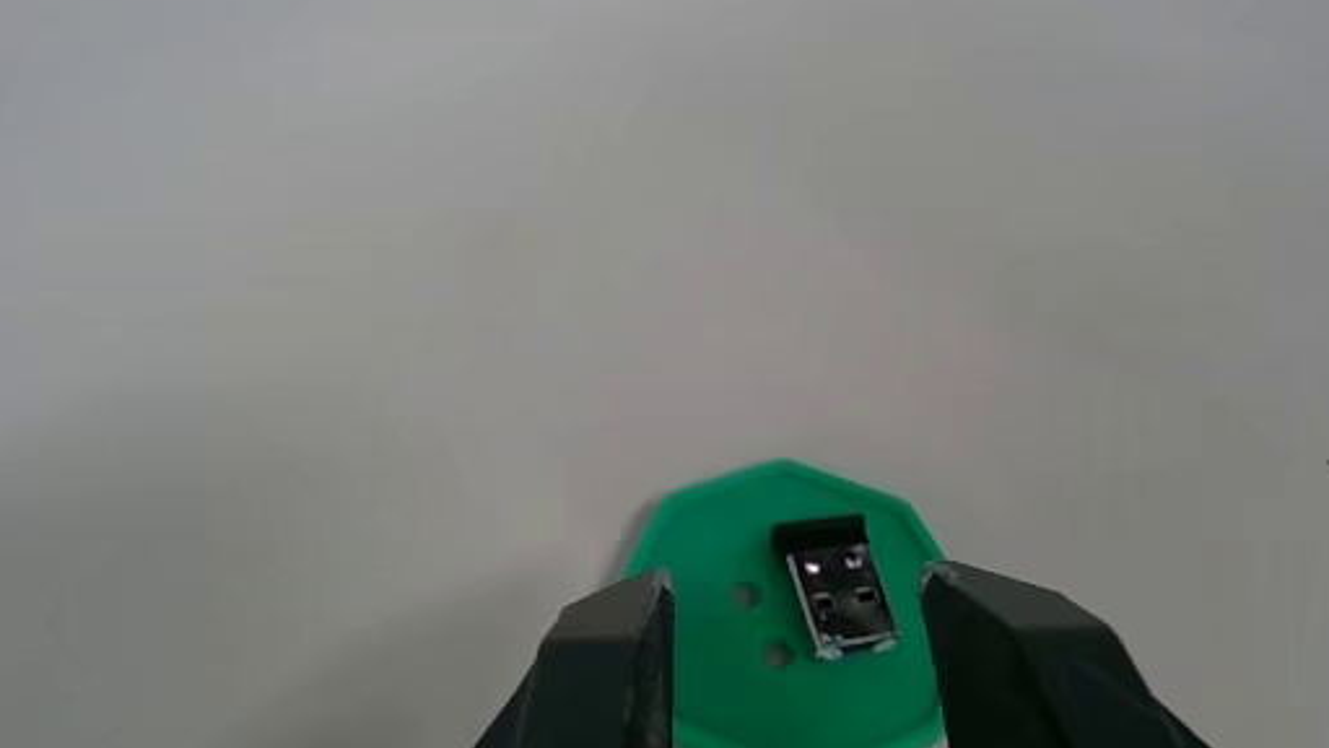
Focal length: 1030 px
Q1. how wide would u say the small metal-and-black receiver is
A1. approx. 0.5 in

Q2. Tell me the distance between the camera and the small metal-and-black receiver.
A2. approx. 5.5 in

